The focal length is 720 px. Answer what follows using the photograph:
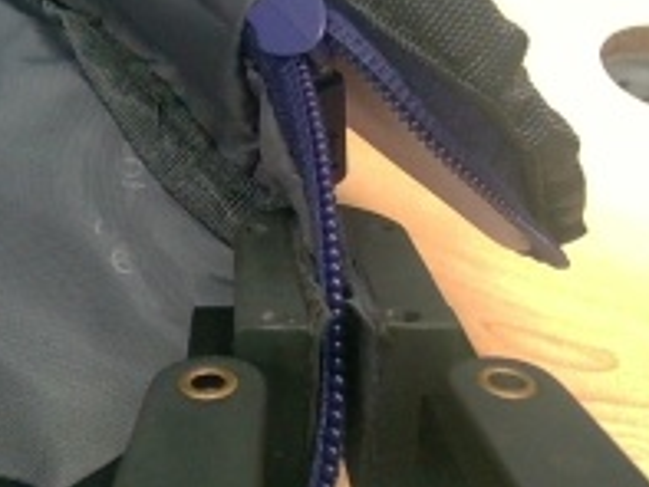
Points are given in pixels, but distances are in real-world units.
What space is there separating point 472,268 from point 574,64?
103 mm

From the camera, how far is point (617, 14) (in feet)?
0.947

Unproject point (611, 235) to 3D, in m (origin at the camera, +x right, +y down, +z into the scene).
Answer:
(0.087, -0.003, 0.228)

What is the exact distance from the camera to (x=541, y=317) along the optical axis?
21.0 cm

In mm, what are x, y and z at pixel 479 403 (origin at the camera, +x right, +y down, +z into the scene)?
(14, 15, 69)

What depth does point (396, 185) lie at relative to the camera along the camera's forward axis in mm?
234

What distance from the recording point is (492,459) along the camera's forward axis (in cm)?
6.3

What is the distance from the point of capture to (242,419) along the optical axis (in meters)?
0.064

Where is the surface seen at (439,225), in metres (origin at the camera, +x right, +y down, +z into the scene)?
(0.035, -0.006, 0.226)

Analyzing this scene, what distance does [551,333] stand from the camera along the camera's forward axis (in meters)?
0.207

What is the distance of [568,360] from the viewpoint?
0.666 ft

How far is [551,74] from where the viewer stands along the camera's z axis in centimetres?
26.8

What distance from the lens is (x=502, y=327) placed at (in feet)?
0.681
